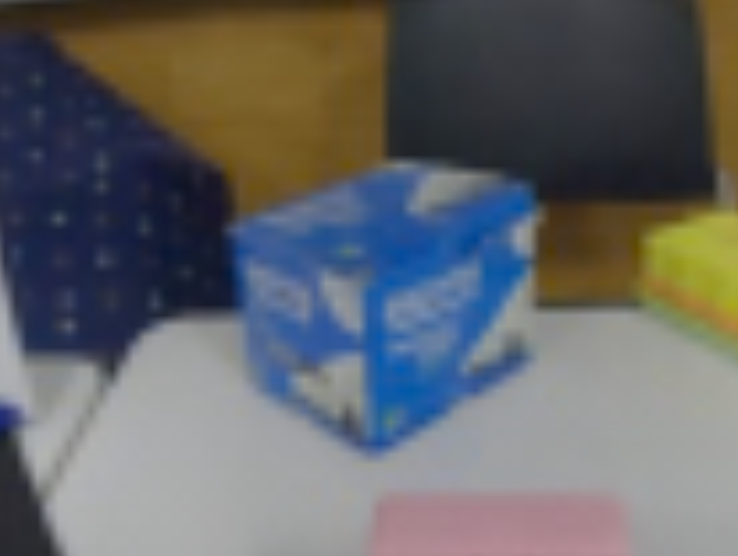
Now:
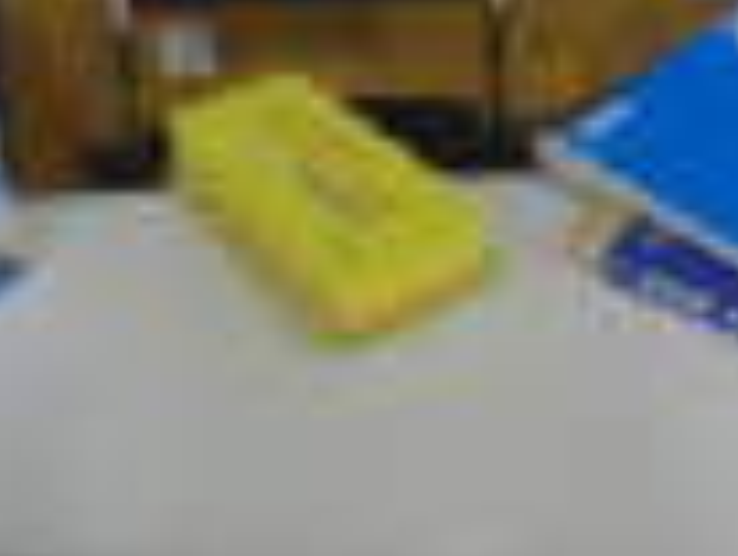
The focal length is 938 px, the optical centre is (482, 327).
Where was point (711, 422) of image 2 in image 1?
out of view
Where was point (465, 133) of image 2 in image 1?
hidden
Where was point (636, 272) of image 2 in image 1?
out of view
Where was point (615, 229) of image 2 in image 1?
out of view
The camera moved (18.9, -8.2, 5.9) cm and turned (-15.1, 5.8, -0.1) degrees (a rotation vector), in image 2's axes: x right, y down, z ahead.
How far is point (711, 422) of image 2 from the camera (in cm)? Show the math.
Match in image 1: out of view, so can't triangulate
Estimated depth ≈ 35.8 cm
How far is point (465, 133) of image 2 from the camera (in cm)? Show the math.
Match in image 1: hidden, so can't triangulate
Estimated depth ≈ 118.1 cm
